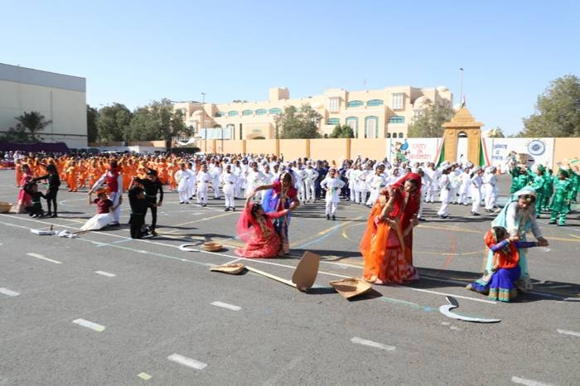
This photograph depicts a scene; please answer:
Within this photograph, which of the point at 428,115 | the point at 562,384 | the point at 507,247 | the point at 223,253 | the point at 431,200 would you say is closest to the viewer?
the point at 562,384

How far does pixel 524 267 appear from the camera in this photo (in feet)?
21.6

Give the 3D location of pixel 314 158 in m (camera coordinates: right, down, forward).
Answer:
(2.62, -3.69, 46.03)

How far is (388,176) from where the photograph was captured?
16.9 metres

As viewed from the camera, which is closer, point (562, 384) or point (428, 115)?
point (562, 384)

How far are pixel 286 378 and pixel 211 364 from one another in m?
0.81

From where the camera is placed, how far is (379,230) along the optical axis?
282 inches

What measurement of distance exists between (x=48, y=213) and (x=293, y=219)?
26.2ft

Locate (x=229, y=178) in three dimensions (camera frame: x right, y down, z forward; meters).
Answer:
(-2.26, -0.55, 16.17)

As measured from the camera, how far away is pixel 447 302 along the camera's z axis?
6.28 meters

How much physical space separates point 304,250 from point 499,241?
438 cm

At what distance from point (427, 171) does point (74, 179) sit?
17.7 m

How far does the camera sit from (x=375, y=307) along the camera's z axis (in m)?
6.09

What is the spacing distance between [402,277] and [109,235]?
7.41 meters

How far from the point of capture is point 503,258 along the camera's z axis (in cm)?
637

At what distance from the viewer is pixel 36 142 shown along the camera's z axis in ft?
208

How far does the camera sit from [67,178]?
22.9m

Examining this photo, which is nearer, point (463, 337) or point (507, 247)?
point (463, 337)

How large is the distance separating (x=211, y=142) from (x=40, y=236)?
52.0 metres

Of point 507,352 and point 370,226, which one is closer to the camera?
point 507,352

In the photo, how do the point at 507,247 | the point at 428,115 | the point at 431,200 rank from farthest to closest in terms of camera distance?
the point at 428,115 > the point at 431,200 > the point at 507,247

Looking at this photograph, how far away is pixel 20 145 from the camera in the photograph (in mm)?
56438

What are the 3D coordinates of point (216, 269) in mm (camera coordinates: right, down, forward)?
(-1325, 1384, 7750)
